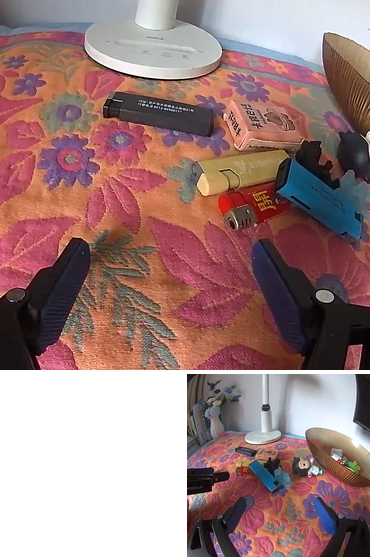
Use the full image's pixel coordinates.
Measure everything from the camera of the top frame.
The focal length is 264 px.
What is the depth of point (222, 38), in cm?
37.7
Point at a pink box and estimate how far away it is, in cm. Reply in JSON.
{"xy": [261, 125], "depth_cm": 18.5}
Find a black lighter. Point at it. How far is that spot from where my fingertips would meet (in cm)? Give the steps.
Where the fingertips would meet: pixel (167, 241), depth ≈ 13.1 cm
Black lighter: pixel (159, 114), depth ≈ 18.6 cm
Ahead = object depth - fingertip depth = 18.6 - 13.1 = 5.5 cm
Right of the fingertips ≈ -0.6 cm
Down from the fingertips ≈ -7.6 cm
Straight-line distance = √(ahead² + right² + down²) = √(5.5² + (-0.6)² + (-7.6)²) = 9.4 cm
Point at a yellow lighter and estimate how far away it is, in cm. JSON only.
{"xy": [240, 170], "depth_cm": 16.1}
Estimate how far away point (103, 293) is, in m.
0.112
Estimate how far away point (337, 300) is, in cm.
6.5
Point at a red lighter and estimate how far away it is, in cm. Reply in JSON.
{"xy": [250, 209], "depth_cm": 14.5}
